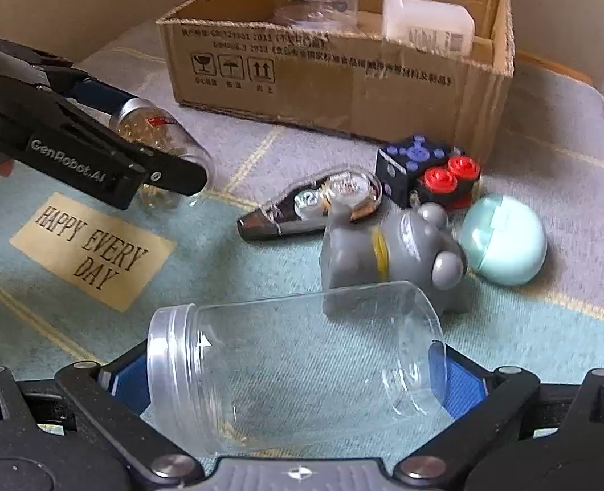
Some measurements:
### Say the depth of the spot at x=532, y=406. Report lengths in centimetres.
Approximately 7.9 cm.

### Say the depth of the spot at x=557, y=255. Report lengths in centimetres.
Approximately 22.8 cm.

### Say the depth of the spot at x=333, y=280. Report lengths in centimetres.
Approximately 18.5 cm.

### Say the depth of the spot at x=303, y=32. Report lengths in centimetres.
Approximately 24.7 cm.

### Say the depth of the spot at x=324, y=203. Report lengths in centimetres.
Approximately 24.3 cm.

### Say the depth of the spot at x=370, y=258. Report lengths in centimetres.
Approximately 18.6 cm.

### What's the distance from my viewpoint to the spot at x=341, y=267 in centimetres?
Approximately 18.3 cm.

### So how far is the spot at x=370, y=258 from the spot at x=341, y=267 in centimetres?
Approximately 1.4 cm.

